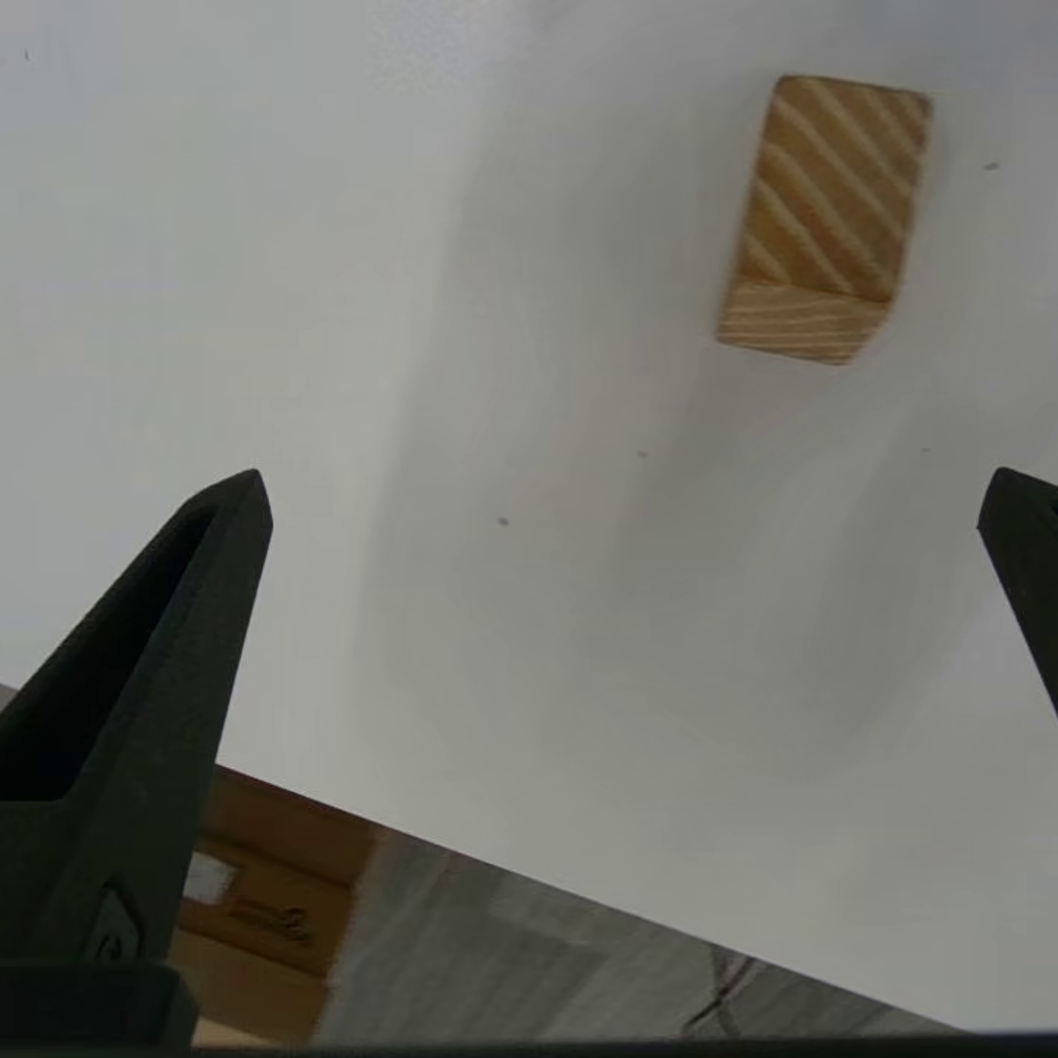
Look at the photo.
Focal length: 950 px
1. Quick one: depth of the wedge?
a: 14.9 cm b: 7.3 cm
a: 14.9 cm
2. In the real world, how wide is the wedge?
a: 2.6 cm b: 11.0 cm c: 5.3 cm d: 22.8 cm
a: 2.6 cm
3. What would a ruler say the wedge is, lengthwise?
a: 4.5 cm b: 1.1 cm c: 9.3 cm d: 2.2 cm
a: 4.5 cm
